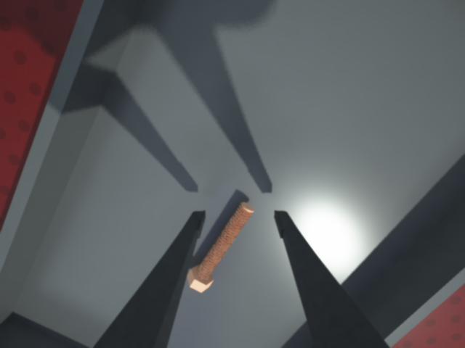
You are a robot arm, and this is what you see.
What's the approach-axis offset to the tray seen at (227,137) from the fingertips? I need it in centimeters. 1.2 centimetres
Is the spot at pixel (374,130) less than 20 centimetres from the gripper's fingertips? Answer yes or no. Yes
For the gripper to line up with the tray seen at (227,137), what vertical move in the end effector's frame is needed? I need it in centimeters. Up 3.5 centimetres
